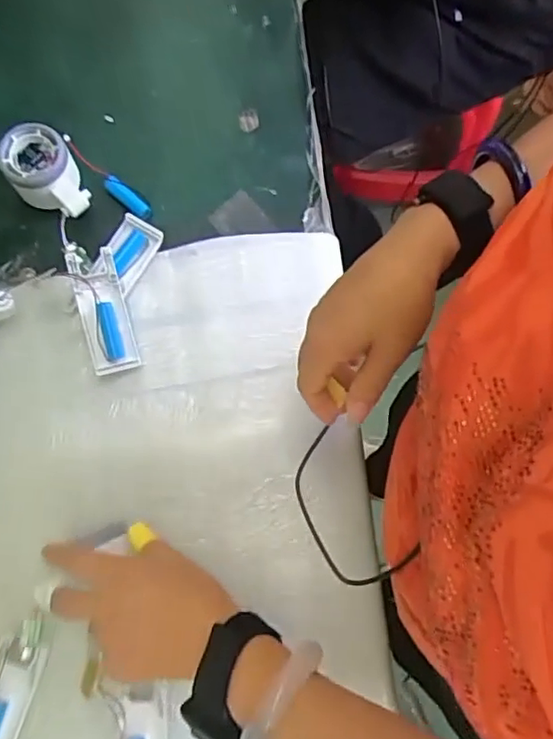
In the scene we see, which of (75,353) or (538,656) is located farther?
(75,353)

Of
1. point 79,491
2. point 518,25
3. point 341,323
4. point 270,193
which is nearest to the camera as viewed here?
point 341,323

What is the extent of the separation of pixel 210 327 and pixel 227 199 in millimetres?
129

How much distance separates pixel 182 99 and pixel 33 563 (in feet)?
1.451

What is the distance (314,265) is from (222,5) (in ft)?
0.954

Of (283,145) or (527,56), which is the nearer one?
(283,145)

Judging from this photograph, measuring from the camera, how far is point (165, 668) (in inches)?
15.49

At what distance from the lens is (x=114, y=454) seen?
0.506 meters

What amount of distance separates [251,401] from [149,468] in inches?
4.05

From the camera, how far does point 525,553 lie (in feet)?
0.620

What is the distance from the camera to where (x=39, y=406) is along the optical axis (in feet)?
1.688

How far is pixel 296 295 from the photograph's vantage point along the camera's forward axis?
0.548 m

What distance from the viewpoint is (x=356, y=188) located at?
1201 mm

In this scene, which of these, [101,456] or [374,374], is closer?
[374,374]

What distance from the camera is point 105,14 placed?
0.608 meters

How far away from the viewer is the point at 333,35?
30.75 inches

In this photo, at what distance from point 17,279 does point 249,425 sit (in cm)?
25.0

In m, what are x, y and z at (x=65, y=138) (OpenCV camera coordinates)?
(-0.190, -0.207, 0.547)

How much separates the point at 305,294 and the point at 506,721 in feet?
1.298

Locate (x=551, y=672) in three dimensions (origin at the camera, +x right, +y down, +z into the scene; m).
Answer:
(0.080, 0.088, 0.173)

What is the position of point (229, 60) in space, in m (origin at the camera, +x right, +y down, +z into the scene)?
(-0.046, -0.302, 0.599)

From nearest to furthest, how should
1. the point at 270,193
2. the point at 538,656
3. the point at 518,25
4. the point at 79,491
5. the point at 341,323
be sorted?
the point at 538,656 → the point at 341,323 → the point at 79,491 → the point at 270,193 → the point at 518,25

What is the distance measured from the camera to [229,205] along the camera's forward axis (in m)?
0.573
